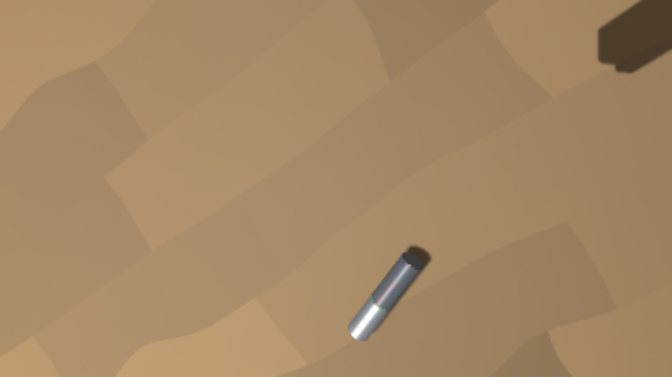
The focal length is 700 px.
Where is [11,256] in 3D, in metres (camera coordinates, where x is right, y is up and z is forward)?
(-0.158, -0.033, 0.365)

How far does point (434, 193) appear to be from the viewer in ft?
0.95

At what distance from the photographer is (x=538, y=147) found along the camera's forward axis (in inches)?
10.68

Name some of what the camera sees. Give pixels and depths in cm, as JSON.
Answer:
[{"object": "battery", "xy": [384, 295], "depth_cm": 29.9}]

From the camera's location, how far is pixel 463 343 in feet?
1.00

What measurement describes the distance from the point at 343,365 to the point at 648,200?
0.15 metres

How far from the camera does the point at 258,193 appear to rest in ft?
1.03

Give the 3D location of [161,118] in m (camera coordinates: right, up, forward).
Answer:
(-0.076, 0.031, 0.317)

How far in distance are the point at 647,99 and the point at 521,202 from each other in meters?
0.06

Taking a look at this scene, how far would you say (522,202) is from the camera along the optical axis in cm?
28.0

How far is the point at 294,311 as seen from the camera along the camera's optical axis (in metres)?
0.33

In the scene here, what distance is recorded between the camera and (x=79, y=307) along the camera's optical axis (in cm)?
36.2

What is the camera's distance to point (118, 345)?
14.24 inches
